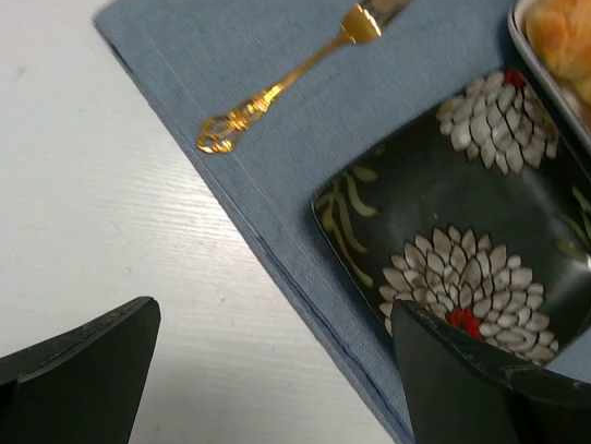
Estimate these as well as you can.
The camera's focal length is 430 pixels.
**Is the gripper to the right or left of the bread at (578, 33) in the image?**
Left.

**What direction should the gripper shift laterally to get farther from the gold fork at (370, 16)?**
Left.

